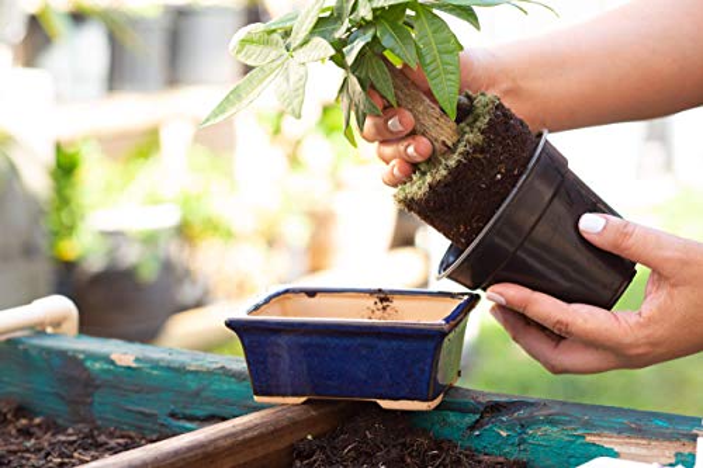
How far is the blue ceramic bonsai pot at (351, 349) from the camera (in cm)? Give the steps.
Edges: (224, 321), (465, 335)
Real span: about 12.7 cm
Span in pixels = sqrt((465 - 224)^2 + (335 - 321)^2) = 241 px
Focal length: about 1600 px
Distance from the camera = focal length * real span / span in pixels = 1600 * 12.7 / 241 = 84.3 cm
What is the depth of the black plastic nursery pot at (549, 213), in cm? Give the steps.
Edges: (551, 144), (439, 276)
Real span: about 9.5 cm
Span in pixels = sqrt((551 - 439)^2 + (276 - 144)^2) = 173 px
Distance from the camera = focal length * real span / span in pixels = 1600 * 9.5 / 173 = 87.9 cm
